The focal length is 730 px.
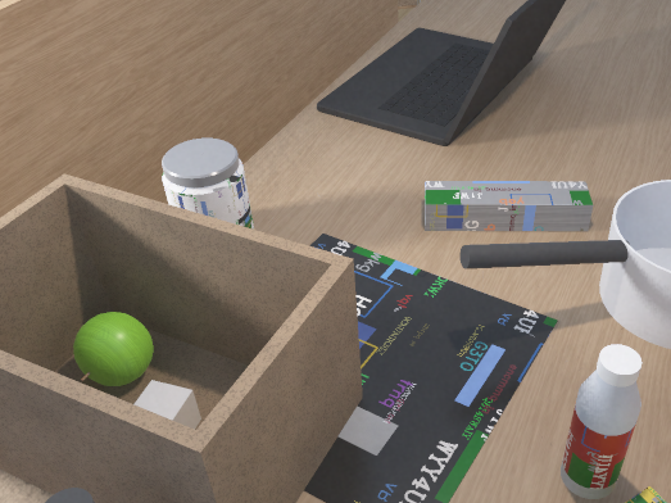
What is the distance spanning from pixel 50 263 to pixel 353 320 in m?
0.29

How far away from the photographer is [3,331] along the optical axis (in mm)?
669

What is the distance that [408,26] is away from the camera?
1.36m

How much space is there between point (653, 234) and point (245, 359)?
1.561 ft

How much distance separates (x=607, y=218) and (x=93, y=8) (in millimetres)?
718

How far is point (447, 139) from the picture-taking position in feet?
3.32

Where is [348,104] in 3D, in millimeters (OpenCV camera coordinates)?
(20, -221, 1110)

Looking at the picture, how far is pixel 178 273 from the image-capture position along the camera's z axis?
2.252 ft

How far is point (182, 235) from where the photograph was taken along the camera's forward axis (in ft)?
2.12

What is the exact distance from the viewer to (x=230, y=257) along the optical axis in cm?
63.4

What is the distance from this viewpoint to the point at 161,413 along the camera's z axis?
63.3cm

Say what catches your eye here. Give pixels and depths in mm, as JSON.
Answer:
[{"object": "jar", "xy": [208, 180], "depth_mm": 794}, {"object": "box", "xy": [507, 205], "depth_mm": 844}]

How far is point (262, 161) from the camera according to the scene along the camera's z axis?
40.28 inches

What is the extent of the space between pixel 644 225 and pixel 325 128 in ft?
1.59

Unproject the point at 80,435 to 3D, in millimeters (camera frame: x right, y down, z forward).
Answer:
(-176, 128, 521)
